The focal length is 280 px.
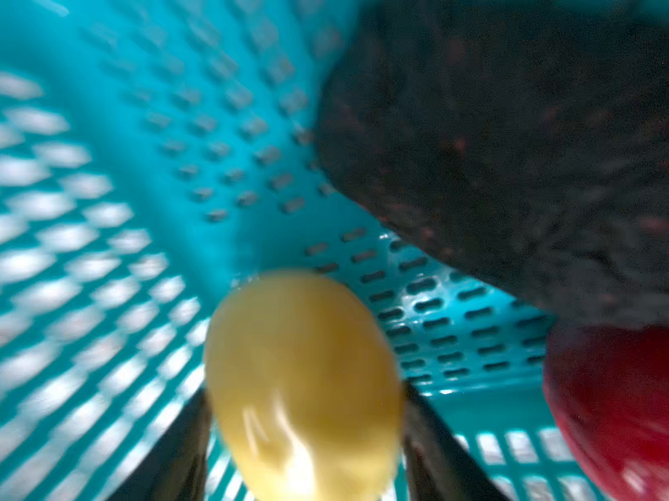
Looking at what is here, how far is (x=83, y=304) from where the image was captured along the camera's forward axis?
0.086m

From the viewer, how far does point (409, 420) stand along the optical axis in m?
0.091

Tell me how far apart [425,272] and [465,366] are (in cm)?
4.8

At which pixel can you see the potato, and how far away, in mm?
(304, 347), 77 mm

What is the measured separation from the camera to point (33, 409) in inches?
2.89

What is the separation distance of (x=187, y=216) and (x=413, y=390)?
10.3 cm

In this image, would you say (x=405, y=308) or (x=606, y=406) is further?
(x=405, y=308)

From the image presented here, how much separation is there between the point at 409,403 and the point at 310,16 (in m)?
0.110

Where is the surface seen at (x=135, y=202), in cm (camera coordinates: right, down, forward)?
(-7.9, -1.8, 10.3)

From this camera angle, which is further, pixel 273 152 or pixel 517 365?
pixel 517 365

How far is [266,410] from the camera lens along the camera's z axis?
7.4cm

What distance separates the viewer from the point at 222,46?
0.080m

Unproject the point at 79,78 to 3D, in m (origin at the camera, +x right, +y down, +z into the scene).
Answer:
(-0.089, -0.056, 0.087)

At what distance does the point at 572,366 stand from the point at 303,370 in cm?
7.5

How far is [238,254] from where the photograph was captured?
116mm

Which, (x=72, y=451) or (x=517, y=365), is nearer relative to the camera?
(x=72, y=451)

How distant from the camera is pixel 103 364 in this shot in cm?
8.9

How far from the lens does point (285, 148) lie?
9.3 cm
